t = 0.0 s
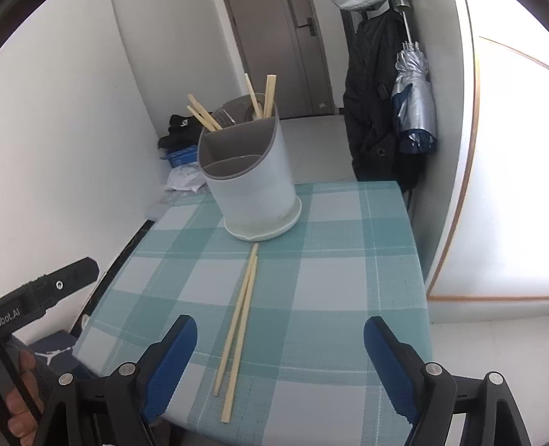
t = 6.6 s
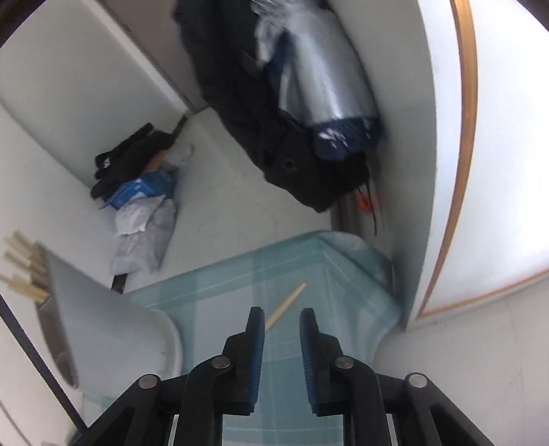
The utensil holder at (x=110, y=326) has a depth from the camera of 0.158 meters.
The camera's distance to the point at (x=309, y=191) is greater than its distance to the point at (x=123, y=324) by 0.153 meters.
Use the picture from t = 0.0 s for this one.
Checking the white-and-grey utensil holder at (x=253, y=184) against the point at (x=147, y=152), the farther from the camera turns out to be the point at (x=147, y=152).
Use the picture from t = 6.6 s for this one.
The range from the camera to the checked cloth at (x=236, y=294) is 0.226 meters.
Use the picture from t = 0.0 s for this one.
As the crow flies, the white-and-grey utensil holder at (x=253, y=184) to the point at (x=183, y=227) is 0.197 meters.
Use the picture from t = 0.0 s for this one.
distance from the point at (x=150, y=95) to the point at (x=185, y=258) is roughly 1.393 meters
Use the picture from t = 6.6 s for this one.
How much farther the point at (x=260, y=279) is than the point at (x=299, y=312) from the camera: 0.038 meters.
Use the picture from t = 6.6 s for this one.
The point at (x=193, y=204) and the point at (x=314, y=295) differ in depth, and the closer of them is the point at (x=314, y=295).
